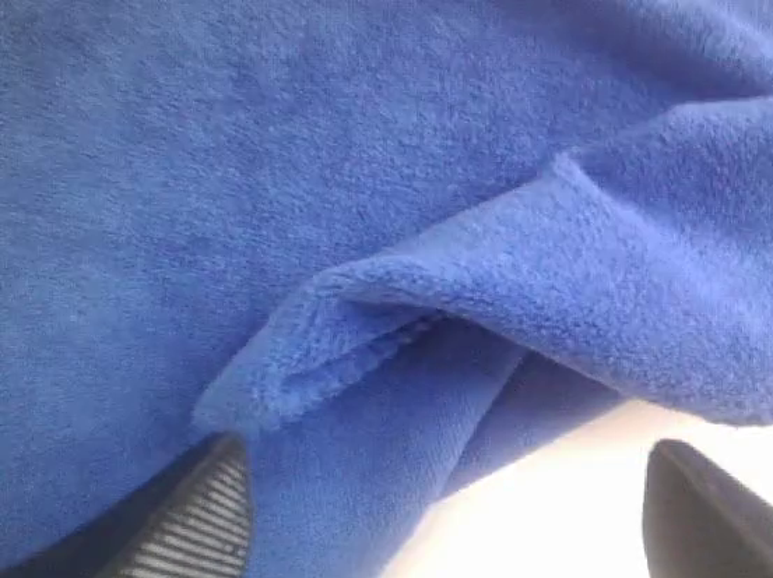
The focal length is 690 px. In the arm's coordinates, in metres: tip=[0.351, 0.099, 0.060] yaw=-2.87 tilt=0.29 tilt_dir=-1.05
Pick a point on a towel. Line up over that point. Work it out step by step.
Towel: at (274, 159)
Spot straight below the gripper: (451, 439)
Offset right in the picture ≈ -0.046 m
Offset up in the picture ≈ 0.064 m
Picture right, in the arm's axes = (cos(yaw), sin(yaw)) = (cos(-2.87), sin(-2.87)) = (-0.963, -0.268)
Picture up, in the arm's axes = (-sin(yaw), cos(yaw)) = (0.268, -0.963)
Move = offset right × picture right + offset up × picture up = -0.046 × (-0.963, -0.268) + 0.064 × (0.268, -0.963) = (0.061, -0.049) m
Target = tip + move = (0.351, 0.099) + (0.061, -0.049) = (0.412, 0.050) m
Length of the move = √(0.061² + (-0.049)²) = 0.078 m
Lined up before moving (within 0.02 m)? 0.078 ≥ 0.02, so no
